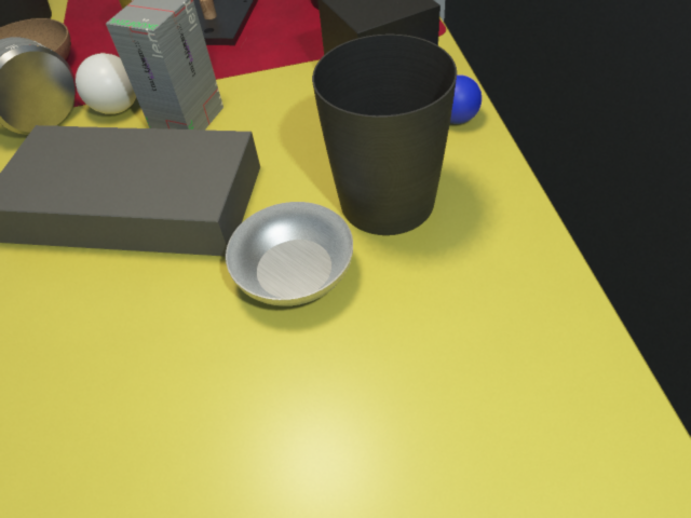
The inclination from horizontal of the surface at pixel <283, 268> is 0 degrees.
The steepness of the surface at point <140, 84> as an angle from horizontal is 90 degrees.
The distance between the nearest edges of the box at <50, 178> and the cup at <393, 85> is 7.3 cm.
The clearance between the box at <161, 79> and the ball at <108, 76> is 3.1 cm.
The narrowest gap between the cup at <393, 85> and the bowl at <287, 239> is 1.4 cm.
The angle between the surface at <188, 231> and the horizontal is 90 degrees.
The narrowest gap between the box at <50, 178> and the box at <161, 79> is 2.9 cm.
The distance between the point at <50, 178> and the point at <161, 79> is 12.3 cm.
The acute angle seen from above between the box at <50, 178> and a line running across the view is 8 degrees.
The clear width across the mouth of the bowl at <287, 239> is 9.0 cm.
